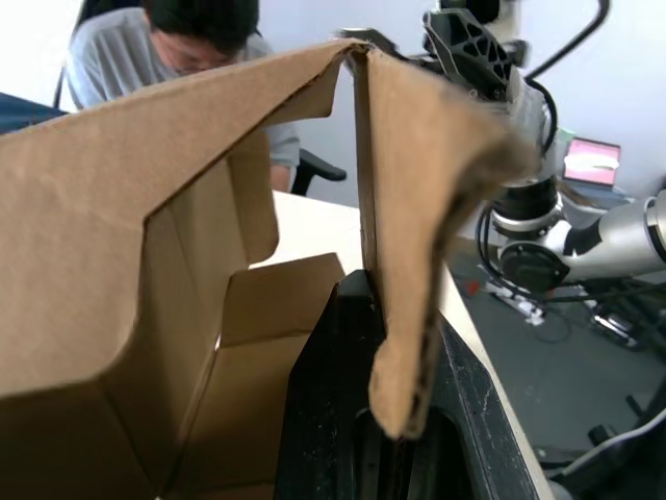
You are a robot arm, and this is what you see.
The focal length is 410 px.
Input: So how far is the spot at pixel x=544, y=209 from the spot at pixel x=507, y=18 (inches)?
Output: 7.5
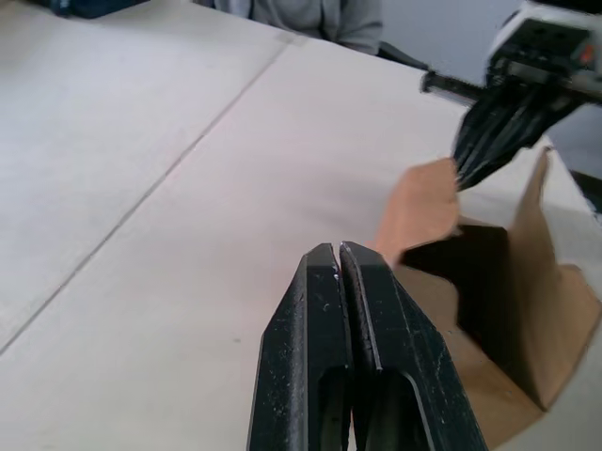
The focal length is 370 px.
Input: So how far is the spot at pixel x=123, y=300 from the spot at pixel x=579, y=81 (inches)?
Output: 10.4
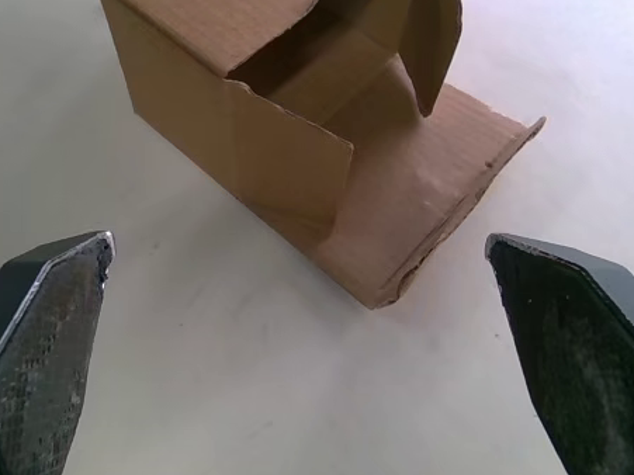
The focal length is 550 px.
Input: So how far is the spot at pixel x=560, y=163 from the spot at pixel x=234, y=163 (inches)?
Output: 5.0
